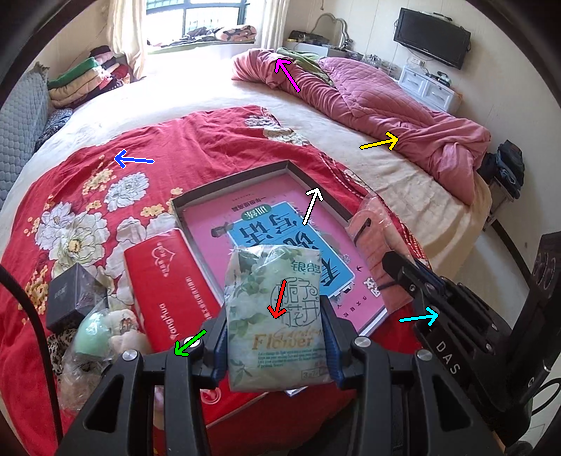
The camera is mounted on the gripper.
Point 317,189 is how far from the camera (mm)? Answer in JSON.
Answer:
{"value_mm": 356}
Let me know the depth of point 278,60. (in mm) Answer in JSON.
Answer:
{"value_mm": 702}
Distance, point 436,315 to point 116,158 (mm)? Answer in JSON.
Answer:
{"value_mm": 642}
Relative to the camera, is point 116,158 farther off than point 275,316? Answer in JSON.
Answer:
{"value": true}
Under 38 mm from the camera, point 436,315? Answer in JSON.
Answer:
{"value": false}
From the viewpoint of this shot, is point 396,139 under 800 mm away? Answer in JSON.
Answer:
{"value": true}
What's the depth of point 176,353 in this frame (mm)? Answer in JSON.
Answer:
{"value_mm": 67}
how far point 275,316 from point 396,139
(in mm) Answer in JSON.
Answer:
{"value_mm": 678}
